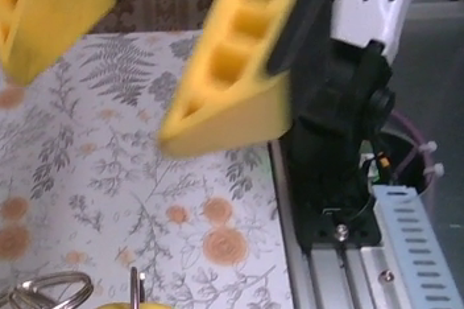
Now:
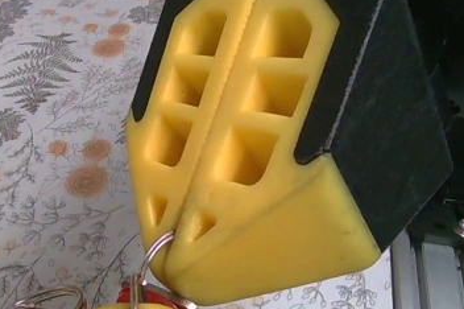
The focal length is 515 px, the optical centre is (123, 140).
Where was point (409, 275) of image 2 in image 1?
[304, 282]
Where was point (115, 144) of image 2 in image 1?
[31, 200]
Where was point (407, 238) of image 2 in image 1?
[299, 248]
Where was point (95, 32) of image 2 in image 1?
out of view
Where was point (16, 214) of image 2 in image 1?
out of view
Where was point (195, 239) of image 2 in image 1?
moved
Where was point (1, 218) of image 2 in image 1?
out of view
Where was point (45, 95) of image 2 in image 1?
out of view
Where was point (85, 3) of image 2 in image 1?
out of view
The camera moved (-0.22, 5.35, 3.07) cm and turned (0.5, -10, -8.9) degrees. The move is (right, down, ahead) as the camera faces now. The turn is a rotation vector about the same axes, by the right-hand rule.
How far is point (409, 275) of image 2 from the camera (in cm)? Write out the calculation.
Match in image 1: (304, 282)
Lens distortion: small
With the camera's turn undone = (304, 282) rotated by (-0.5, 10, 8.9) degrees = (385, 334)
Shift in y = 334 - 275 = 59 px
Pixels from centre = 334 - 140 = 194 px
Depth = (focal length * move down - pixels from centre * move ahead) / shift = (515 * 5.35 - 194 * 3.07) / 59 = (2755.25 - 595.58) / 59 = 2159.67 / 59 = 36.6 cm
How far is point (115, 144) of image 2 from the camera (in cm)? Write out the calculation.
Match in image 1: (31, 200)
Lens distortion: small
With the camera's turn undone = (31, 200) rotated by (-0.5, 10, 8.9) degrees = (113, 196)
Shift in y = 196 - 144 = 52 px
Pixels from centre = 196 - 140 = 56 px
Depth = (focal length * move down - pixels from centre * move ahead) / shift = (515 * 5.35 - 56 * 3.07) / 52 = (2755.25 - 171.92) / 52 = 2583.33 / 52 = 49.7 cm
